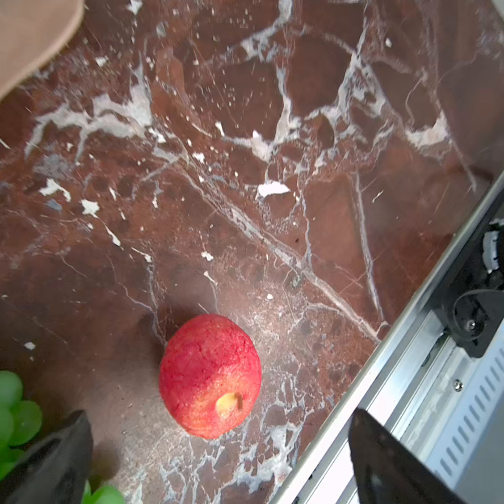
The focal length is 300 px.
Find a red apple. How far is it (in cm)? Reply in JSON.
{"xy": [210, 378], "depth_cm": 14.9}
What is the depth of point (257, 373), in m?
0.166
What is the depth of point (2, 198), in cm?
17.6
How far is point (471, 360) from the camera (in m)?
0.280
